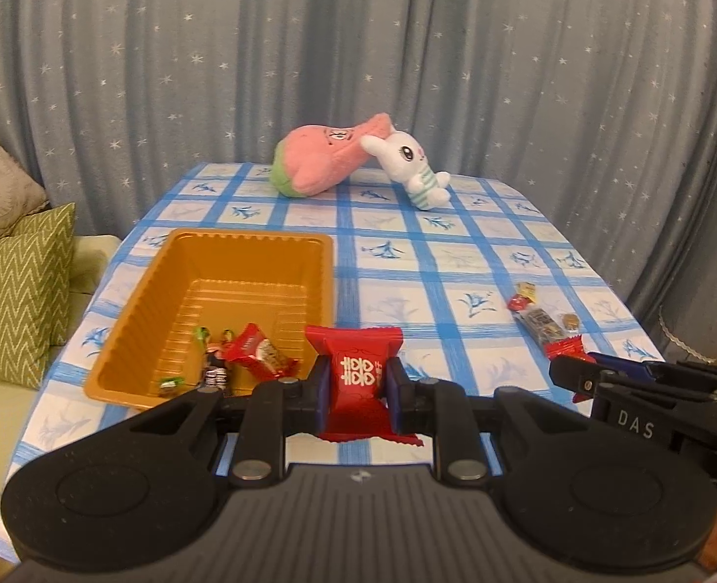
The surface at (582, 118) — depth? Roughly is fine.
811mm
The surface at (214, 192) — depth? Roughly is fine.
685mm
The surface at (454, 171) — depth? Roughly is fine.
893mm
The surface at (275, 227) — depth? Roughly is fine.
592mm
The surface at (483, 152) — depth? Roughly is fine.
926mm
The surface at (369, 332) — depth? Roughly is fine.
162mm
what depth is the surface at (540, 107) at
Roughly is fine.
827mm
